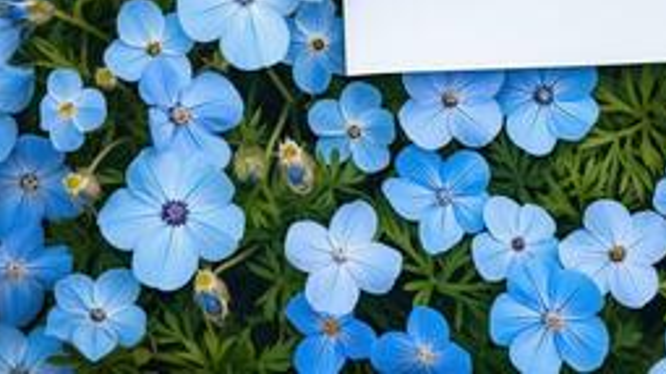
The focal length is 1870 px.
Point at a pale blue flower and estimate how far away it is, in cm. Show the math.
Position in the image: (173, 218)
Opposite edges: (121, 249), (228, 181)
Apparent size = √((228 − 121)² + (249 − 181)²) = 127 px
Actual size ≈ 2.8 cm
Distance from the camera = focal length × actual size ÷ apparent size = 1870 × 2.8 ÷ 127 = 41.2 cm
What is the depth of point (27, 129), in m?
0.431
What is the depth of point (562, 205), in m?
0.427
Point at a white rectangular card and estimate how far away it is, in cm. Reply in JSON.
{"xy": [544, 1], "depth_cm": 42.2}
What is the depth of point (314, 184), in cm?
42.4
